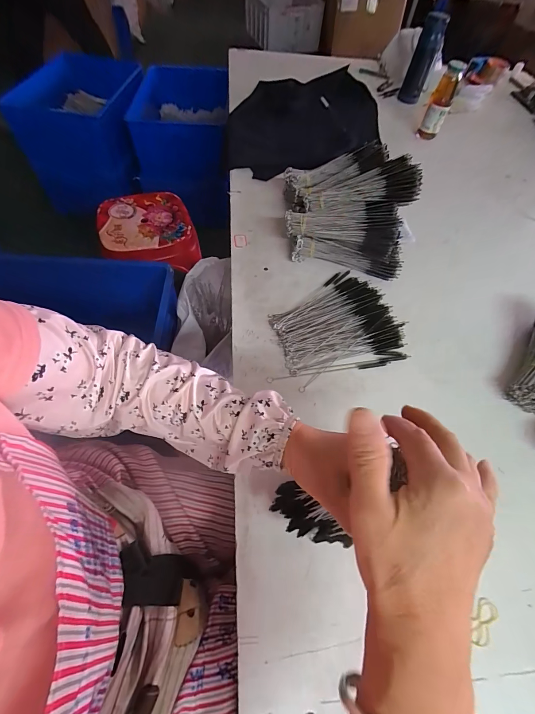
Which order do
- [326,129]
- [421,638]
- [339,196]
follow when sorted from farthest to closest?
[326,129] → [339,196] → [421,638]

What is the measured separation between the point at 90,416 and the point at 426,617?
0.287 meters

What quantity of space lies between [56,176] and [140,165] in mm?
499

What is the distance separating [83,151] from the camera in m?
1.430

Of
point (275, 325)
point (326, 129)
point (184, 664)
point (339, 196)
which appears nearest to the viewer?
point (184, 664)

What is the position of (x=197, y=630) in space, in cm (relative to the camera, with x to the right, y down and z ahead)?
(-8.0, 31.1, 35.6)

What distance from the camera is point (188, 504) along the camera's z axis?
0.427m

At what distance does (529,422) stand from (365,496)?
0.452 meters

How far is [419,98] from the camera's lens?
1004 millimetres

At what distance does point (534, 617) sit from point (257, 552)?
1.021 feet

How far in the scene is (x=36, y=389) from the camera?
245mm

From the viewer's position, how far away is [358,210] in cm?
56.9

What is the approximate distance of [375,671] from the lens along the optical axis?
0.140m

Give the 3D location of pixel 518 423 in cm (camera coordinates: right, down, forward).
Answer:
(37.0, 9.8, 46.0)

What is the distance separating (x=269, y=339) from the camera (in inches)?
20.31

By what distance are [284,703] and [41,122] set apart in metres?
1.922

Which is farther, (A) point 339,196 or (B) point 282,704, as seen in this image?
(A) point 339,196

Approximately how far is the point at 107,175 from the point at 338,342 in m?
1.599

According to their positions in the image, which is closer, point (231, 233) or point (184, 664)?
point (184, 664)

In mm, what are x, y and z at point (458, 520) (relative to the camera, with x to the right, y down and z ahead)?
(95, 81, 156)

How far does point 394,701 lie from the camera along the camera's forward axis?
0.430 feet

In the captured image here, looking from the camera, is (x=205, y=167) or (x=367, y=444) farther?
(x=205, y=167)

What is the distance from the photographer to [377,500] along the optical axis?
159 mm
